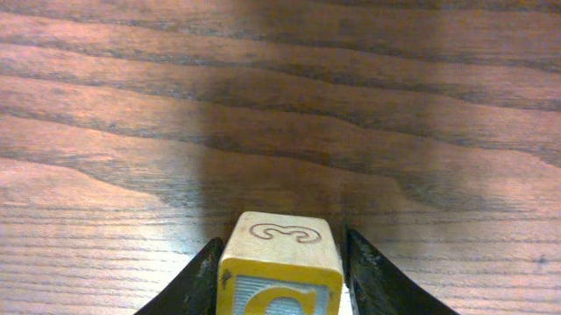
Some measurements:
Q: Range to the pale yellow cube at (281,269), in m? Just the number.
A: 0.070
